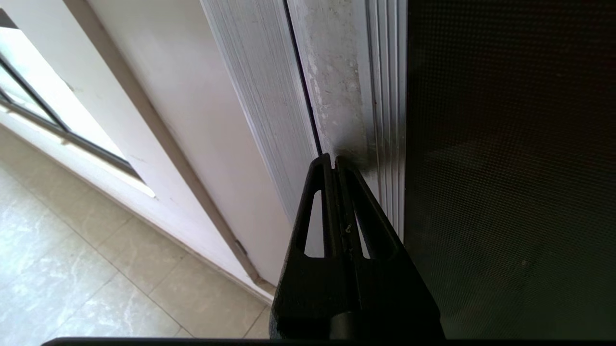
Measured from the camera, the closer of point (235, 249) and point (165, 33) is point (165, 33).
Of point (57, 284) and point (226, 146), nearest the camera position is point (226, 146).
Taking depth into account, point (226, 146) and point (91, 225) are 190 centimetres apart.
